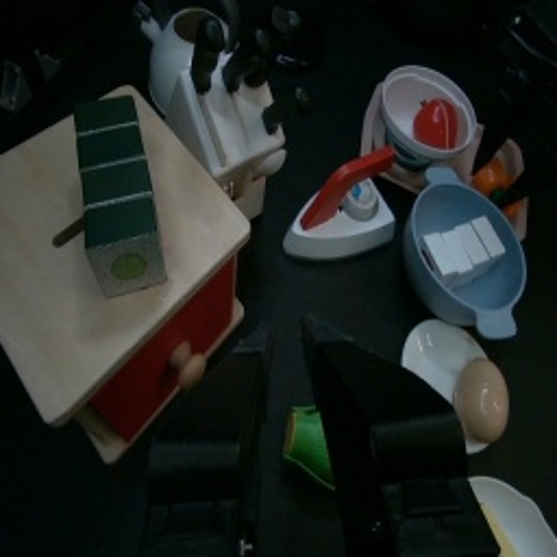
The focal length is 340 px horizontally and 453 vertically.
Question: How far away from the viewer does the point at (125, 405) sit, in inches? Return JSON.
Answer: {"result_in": 9.3}

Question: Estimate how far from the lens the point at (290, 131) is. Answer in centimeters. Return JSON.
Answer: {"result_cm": 44.0}

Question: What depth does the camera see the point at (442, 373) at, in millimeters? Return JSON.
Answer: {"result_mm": 316}

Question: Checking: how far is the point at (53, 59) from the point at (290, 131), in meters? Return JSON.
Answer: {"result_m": 0.328}

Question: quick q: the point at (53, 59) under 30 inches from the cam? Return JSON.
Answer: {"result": true}

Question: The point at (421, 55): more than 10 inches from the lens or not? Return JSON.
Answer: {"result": true}

